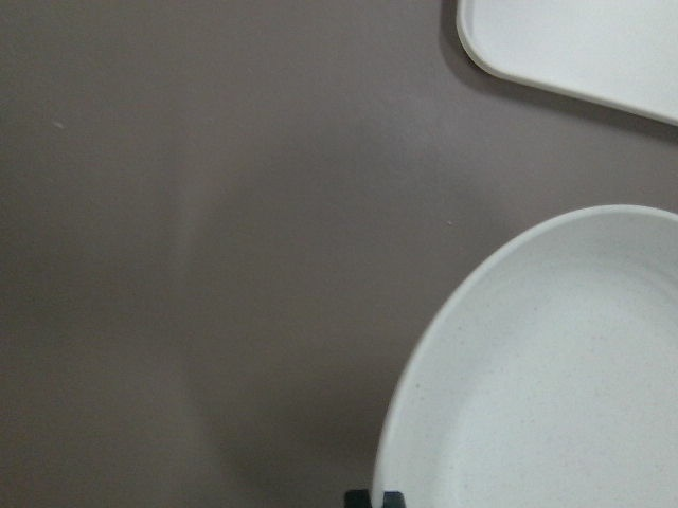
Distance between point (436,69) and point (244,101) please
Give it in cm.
About 11.7 centimeters

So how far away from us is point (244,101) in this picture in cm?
About 25.8 centimeters

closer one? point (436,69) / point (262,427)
Point (262,427)

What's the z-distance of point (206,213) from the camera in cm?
About 24.6 centimeters

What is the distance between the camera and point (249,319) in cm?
About 24.5 centimeters

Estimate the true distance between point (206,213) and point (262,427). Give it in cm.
About 10.9 centimeters

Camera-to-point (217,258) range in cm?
About 24.4 centimeters

